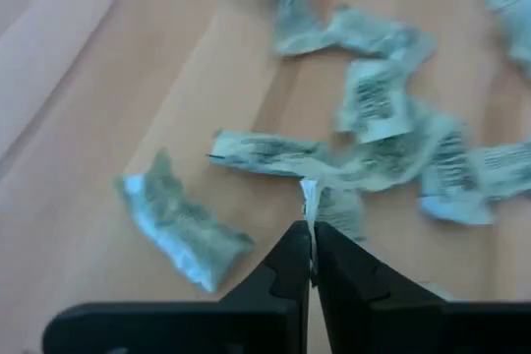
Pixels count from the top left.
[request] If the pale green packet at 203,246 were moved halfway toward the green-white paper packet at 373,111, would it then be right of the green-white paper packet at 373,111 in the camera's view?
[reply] No
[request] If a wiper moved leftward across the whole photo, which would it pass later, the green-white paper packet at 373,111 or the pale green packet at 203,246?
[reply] The pale green packet
